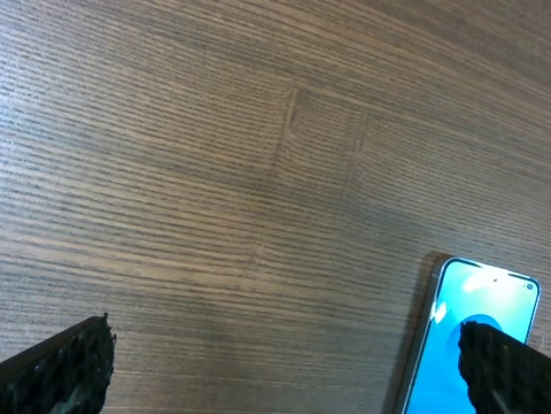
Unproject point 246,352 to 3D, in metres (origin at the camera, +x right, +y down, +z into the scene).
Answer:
(-0.013, 0.066, 0.170)

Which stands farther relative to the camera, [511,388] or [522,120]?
[522,120]

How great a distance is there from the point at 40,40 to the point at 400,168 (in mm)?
162

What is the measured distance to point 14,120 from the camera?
5.59 inches

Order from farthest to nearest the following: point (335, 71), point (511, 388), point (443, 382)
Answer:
point (443, 382), point (335, 71), point (511, 388)

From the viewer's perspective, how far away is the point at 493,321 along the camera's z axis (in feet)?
0.648

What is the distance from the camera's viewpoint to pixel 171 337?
6.33 inches

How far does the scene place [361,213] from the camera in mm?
181

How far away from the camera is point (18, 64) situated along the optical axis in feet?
0.464

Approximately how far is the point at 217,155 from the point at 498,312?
0.172 m

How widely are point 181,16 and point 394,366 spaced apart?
194 millimetres

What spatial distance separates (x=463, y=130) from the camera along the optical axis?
0.194 metres

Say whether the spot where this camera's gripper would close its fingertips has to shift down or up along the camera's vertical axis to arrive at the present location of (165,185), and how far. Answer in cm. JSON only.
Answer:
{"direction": "up", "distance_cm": 4.3}

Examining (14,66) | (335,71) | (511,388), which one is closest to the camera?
(511,388)

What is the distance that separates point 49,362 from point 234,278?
0.096 meters

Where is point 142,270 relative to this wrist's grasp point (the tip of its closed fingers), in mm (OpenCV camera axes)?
(-58, -8, 61)

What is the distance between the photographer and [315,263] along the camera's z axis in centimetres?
17.6

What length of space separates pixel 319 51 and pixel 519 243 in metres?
0.158

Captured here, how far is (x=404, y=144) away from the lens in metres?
0.186

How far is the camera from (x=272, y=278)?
17.1 centimetres

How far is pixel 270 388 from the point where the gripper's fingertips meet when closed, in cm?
9.4

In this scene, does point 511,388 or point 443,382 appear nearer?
point 511,388

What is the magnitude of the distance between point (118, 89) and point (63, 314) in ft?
0.300

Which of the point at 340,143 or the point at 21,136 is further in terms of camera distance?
the point at 340,143

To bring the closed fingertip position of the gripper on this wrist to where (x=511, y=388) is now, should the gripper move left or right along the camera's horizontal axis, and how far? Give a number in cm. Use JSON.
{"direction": "right", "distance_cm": 4.6}

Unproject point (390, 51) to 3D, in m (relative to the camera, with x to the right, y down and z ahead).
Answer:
(0.057, -0.077, 0.181)

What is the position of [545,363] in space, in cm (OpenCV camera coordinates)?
(5.1, 3.0, 6.7)
